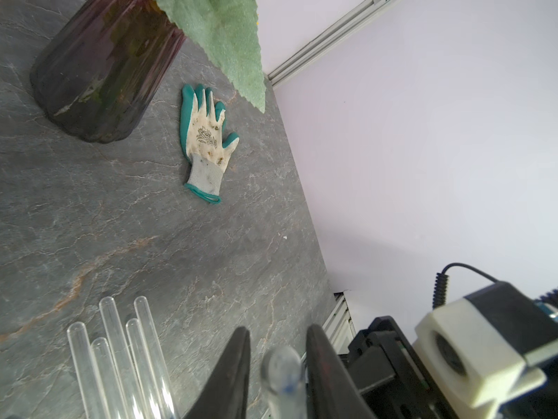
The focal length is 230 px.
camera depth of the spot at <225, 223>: 16.6 in
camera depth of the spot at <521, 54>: 20.7 in
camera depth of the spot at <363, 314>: 29.9 in
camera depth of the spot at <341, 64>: 27.5 in
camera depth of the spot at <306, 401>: 4.8 in
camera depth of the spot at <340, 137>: 28.3 in
